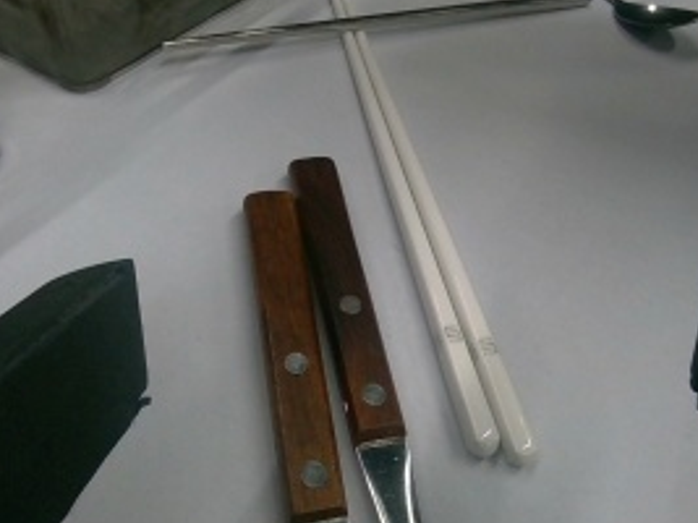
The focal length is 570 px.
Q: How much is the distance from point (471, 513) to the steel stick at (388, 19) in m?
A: Best guess: 0.22 m.
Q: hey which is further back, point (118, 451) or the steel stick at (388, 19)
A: The steel stick at (388, 19) is the farther one.
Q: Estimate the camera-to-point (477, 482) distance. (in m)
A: Roughly 0.14 m from the viewpoint.
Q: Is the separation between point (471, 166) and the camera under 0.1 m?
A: Nope
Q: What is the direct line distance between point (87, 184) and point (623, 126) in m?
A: Estimated: 0.22 m.
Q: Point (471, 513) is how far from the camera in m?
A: 0.14 m, roughly.
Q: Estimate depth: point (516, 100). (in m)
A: About 0.25 m.
